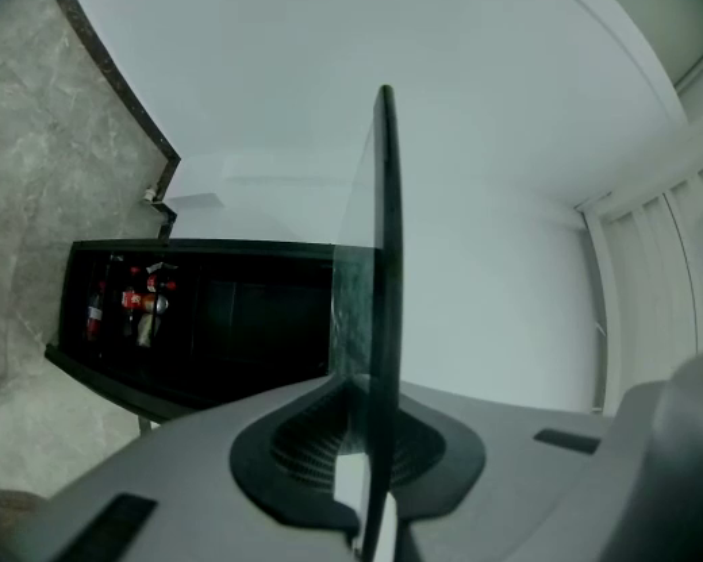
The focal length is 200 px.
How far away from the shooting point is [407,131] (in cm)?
68.7

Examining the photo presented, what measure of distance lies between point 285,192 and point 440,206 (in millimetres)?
692

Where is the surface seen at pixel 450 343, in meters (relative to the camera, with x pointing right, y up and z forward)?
(0.401, -0.254, 0.758)

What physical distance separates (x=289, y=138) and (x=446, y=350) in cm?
110.2

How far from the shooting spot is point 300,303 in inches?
25.76

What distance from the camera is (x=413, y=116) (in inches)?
24.43

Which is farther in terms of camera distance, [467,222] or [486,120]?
[467,222]

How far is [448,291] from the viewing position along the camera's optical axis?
2.618 feet

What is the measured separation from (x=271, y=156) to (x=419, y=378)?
116.2 centimetres

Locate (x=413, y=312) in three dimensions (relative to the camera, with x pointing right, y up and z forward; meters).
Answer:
(0.240, -0.124, 0.772)

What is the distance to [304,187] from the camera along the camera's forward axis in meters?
0.846

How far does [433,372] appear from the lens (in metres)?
0.731

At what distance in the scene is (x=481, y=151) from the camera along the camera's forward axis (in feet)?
2.364

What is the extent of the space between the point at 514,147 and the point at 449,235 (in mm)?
506

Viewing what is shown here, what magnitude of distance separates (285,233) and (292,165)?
1.058 ft

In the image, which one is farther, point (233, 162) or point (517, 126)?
point (233, 162)

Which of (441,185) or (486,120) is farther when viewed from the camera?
(441,185)

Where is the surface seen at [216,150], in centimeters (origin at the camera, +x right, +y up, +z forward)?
(-65.6, 63.9, 79.2)

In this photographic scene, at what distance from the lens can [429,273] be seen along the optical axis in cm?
80.4

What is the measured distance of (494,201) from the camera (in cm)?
88.8

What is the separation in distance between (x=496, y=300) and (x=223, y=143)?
4.771ft
